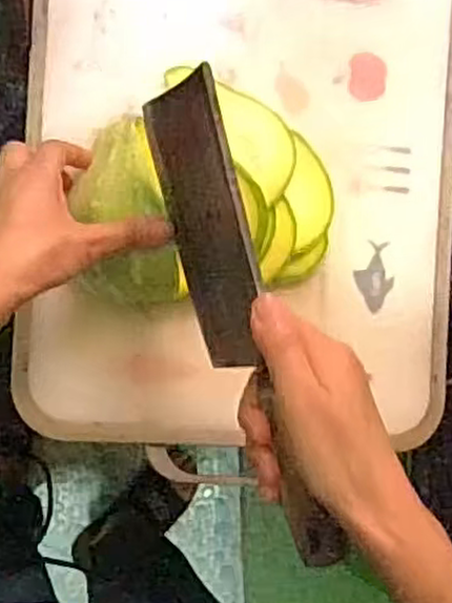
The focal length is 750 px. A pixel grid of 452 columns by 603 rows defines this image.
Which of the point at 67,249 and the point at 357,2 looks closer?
the point at 67,249

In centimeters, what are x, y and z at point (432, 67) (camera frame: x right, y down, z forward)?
(15.3, -17.3, 58.6)

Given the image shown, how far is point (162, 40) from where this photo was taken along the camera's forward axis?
1.793 feet

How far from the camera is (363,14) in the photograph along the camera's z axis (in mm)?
577

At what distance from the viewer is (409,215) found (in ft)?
1.90

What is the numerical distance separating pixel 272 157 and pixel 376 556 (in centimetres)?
27.9

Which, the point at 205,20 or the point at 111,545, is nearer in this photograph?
the point at 205,20

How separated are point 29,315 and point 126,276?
0.08m

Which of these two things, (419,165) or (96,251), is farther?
(419,165)

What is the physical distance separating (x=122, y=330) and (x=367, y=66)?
0.27 metres

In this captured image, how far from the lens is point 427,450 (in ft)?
1.98

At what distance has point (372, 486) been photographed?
1.194 feet

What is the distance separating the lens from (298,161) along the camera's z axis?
532 millimetres

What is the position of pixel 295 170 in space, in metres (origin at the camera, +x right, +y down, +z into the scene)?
(0.047, -0.089, 0.530)

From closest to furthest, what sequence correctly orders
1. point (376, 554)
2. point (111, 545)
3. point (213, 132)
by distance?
point (376, 554) → point (213, 132) → point (111, 545)

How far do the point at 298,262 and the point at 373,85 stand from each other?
0.15m

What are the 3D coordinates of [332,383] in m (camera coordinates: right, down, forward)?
(0.052, 0.041, 0.370)

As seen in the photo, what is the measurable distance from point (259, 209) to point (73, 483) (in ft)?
2.83

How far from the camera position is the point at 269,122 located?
0.53 m

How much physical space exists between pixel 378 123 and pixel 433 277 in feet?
0.40

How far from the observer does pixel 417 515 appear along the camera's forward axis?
0.36m

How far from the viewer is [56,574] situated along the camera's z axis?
2.299 feet

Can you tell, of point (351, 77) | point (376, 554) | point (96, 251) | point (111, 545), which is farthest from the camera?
point (111, 545)
